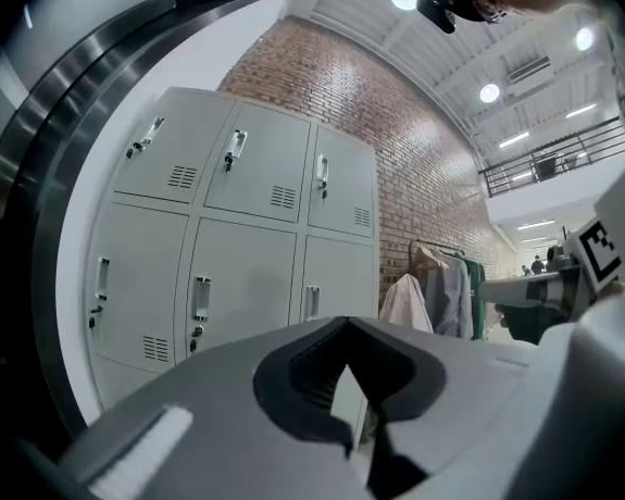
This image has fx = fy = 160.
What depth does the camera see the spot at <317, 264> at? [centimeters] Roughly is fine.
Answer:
I'd estimate 46 cm.
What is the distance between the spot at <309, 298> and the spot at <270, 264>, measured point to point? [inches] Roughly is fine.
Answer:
Best guess: 6 in.
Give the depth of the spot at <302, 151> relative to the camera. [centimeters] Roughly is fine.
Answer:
About 48 cm from the camera.
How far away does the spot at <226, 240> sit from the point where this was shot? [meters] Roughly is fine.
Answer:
That's 0.38 m.
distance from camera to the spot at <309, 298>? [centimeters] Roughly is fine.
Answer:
I'd estimate 45 cm.
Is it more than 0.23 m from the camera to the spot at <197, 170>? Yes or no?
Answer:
Yes.
